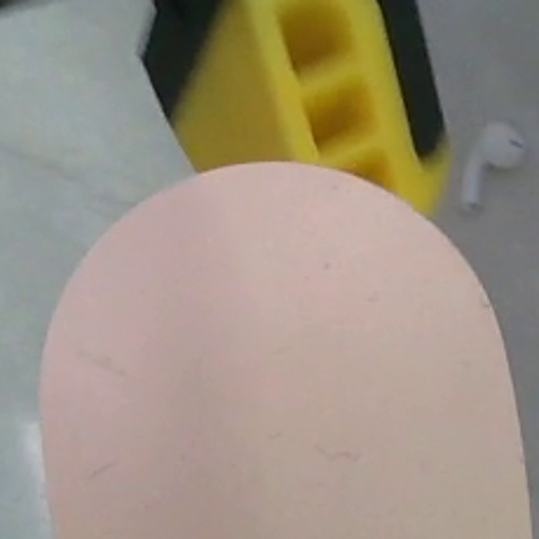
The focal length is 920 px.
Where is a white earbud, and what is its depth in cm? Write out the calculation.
Pixel: (500, 148)
Endpoints: (462, 188), (517, 130)
Span in pixels = √((517 − 462)² + (188 − 130)²) = 80 px
Physical span ≈ 2.8 cm
Depth = focal length × physical span / span in pixels = 920 × 2.8 / 80 = 32.2 cm
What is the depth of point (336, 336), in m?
0.075
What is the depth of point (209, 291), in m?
0.076
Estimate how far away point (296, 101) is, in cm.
12.6
